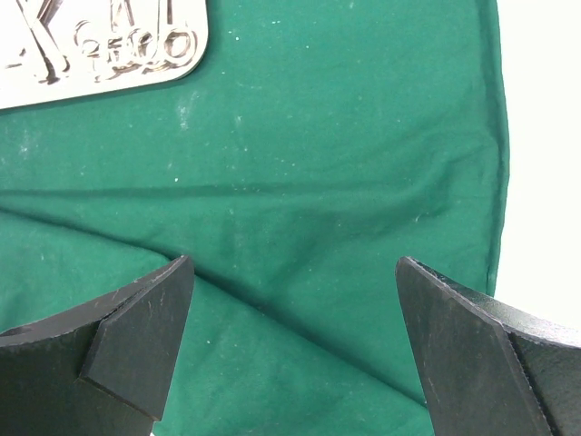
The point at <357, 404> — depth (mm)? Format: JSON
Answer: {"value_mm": 252}
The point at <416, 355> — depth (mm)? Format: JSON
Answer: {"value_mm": 127}
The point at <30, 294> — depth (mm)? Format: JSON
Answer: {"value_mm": 284}
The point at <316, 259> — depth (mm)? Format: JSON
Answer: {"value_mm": 263}
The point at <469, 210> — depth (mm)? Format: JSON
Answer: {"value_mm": 248}
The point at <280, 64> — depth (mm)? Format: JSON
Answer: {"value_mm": 261}
